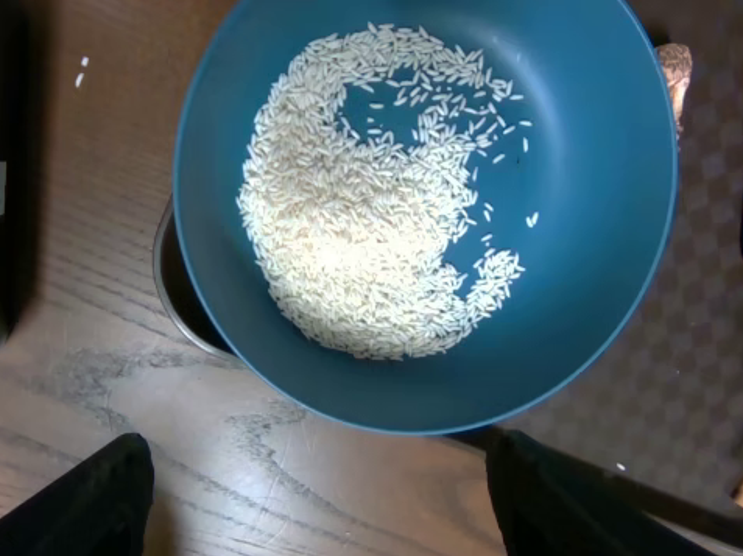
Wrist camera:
side offset the light blue bowl near (592, 176)	Right: 12.4 cm
vertical aim offset for the light blue bowl near (592, 176), gripper frame	Up: 1.3 cm
